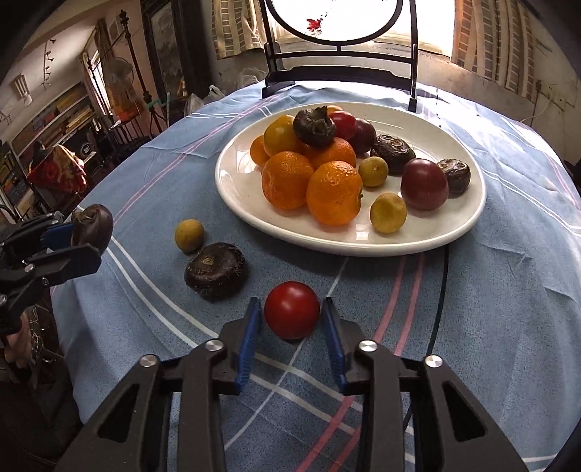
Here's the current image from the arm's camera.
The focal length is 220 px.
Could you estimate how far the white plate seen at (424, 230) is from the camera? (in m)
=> About 0.142 metres.
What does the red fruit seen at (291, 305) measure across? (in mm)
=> About 29 millimetres.
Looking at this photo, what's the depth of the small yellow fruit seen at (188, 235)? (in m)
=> About 0.162 metres.
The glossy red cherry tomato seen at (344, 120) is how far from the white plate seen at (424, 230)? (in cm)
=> About 11.5 centimetres.
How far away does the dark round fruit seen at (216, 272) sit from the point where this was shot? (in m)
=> About 0.133 metres.
